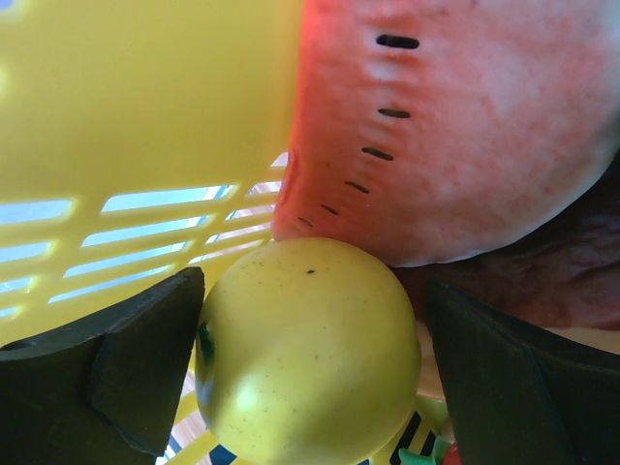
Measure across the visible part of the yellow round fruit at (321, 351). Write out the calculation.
True span ~ 6.9 cm
Endpoints: (197, 351), (418, 351)
Apparent span = 418 - 197 = 221 px
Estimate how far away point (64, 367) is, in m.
0.068
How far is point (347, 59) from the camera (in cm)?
8.5
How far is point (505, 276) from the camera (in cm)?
12.6
